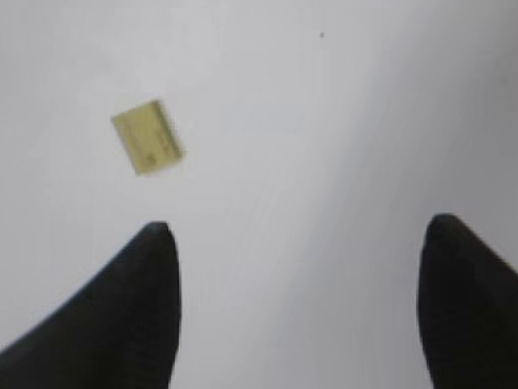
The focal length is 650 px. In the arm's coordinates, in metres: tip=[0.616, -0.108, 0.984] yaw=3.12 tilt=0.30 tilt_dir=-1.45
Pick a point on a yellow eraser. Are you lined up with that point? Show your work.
Yellow eraser: pixel (150, 142)
Where the gripper would land: (311, 130)
Offset right in the picture ~ -0.078 m
Offset up in the picture ~ -0.006 m
Picture right, in the arm's axes = (cos(yaw), sin(yaw)) = (cos(3.12), sin(3.12)) = (-1.000, 0.022)
Picture up, in the arm's axes = (-sin(yaw), cos(yaw)) = (-0.022, -1.000)
Move = offset right * picture right + offset up * picture up = -0.078 * (-1.000, 0.022) + (-0.006) * (-0.022, -1.000) = (0.078, 0.004) m
Target = tip + move = (0.616, -0.108) + (0.078, 0.004) = (0.694, -0.104) m
Length of the move = sqrt(0.078**2 + 0.004**2) = 0.078 m
Lined up (within 0.02 m)? 0.078 >= 0.02, so no
